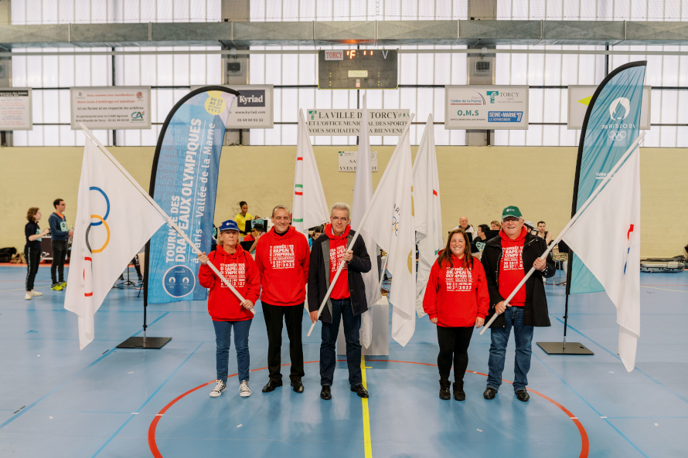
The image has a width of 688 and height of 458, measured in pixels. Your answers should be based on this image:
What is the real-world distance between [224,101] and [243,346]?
128 inches

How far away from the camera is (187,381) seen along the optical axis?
4.72 m

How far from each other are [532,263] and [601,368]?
6.75 feet

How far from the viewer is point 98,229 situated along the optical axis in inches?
168

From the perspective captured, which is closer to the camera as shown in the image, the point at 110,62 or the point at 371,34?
the point at 371,34

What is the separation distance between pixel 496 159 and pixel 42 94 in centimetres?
1493

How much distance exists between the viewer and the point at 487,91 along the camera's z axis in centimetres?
1117

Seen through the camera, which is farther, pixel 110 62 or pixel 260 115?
pixel 110 62

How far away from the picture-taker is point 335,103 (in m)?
14.3

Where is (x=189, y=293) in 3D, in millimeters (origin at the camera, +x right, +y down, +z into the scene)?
(-1990, 834, 5703)

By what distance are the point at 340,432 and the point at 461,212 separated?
11.4m

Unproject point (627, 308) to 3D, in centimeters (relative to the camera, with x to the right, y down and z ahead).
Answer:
(253, 71, 397)

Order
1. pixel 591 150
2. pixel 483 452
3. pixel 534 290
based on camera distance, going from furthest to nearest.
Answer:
pixel 591 150 → pixel 534 290 → pixel 483 452

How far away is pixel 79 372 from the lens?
4.95m

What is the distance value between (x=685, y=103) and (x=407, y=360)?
14.3 metres

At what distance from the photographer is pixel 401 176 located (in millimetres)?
4574

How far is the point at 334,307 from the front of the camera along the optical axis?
169 inches

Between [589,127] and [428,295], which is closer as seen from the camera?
[428,295]

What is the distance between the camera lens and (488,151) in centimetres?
1403

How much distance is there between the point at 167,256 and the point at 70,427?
2.37 m

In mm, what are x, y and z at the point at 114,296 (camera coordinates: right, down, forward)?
(-4792, 1406, 9289)

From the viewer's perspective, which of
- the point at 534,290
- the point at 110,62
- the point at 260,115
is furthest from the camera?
the point at 110,62

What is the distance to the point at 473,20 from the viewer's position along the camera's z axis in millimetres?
12695
